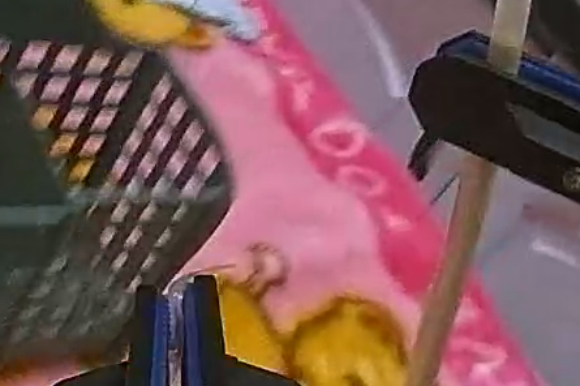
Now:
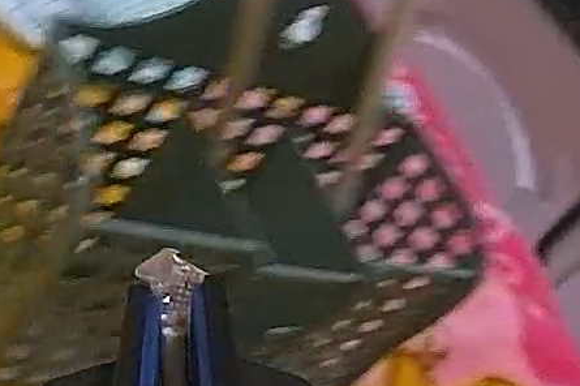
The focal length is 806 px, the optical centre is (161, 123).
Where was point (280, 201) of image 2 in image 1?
[8, 146]
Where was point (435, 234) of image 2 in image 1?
[186, 157]
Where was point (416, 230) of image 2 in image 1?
[170, 155]
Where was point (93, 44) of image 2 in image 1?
out of view
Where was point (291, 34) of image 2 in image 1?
out of view
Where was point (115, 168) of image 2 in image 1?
out of view
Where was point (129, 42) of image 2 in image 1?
out of view
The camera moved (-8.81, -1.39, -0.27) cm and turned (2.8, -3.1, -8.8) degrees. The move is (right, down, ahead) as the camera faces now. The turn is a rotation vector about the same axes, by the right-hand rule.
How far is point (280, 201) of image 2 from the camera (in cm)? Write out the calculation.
In image 1: (8, 146)
Lens distortion: small
Without the rotation = (8, 146) rotated by (-2.8, 3.1, 8.8) degrees = (48, 165)
Shift in x = 48 - 280 = -232 px
Pixels from centre = 48 - 161 = -113 px
Depth = (focal length * move right - pixels from centre * move ahead) / shift = (806 * (-8.81) - (-113) * (-0.27)) / (-232) = (-7100.86 - 30.51) / (-232) = -7131.37 / (-232) = 30.7 cm
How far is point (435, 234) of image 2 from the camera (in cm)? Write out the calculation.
In image 1: (186, 157)
Lens distortion: too large to triangulate
Estimated depth ~ 31.2 cm
